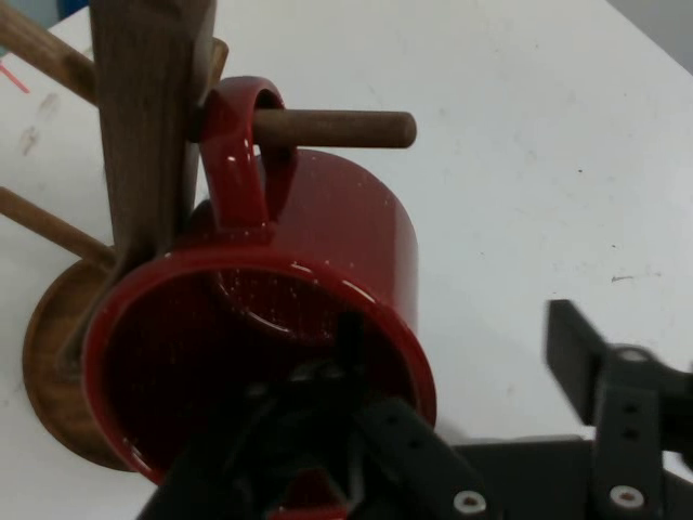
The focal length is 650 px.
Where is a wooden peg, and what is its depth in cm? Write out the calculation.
Position in the image: (337, 129)
Edge pixels: (253, 127), (416, 130)
Apparent size = √((416 - 253)² + (130 - 127)²) = 163 px
Real size ≈ 4.3 cm
Distance from the camera = focal length · real size / apparent size = 650 · 4.3 / 163 = 17.1 cm
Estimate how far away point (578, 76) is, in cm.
63.0
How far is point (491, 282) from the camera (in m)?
0.509
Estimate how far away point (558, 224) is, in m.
0.550
